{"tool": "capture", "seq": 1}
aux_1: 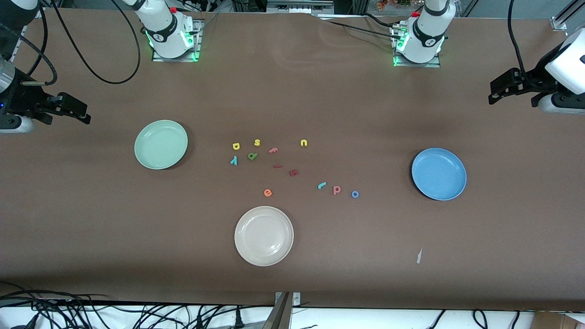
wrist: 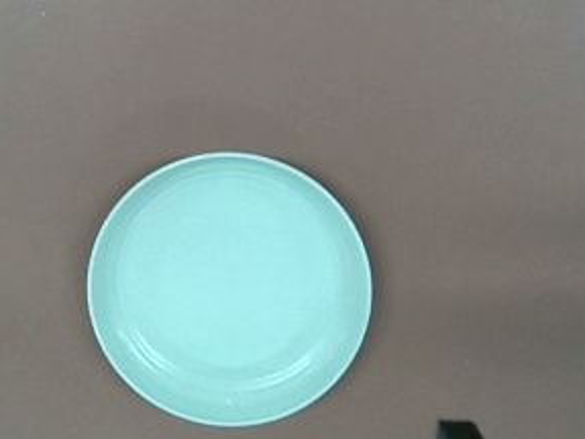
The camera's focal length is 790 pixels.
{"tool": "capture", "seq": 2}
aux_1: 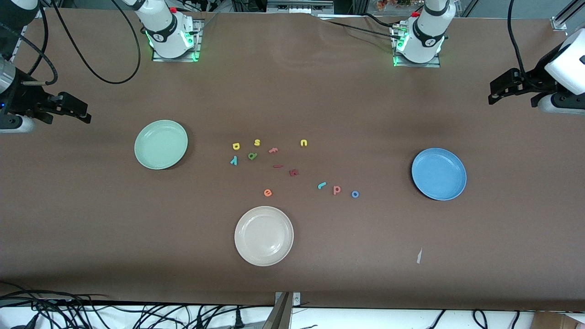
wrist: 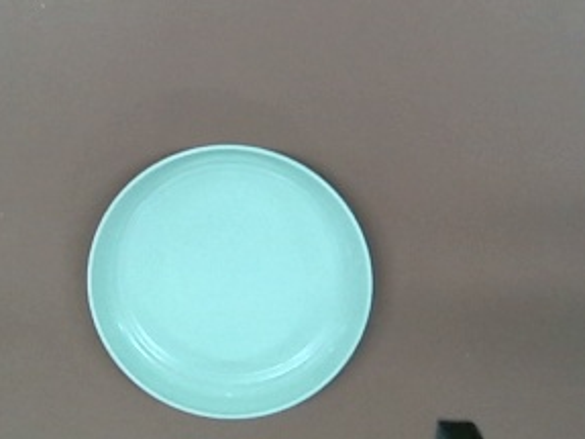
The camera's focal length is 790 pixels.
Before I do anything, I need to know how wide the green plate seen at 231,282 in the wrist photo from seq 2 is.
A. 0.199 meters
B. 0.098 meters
A
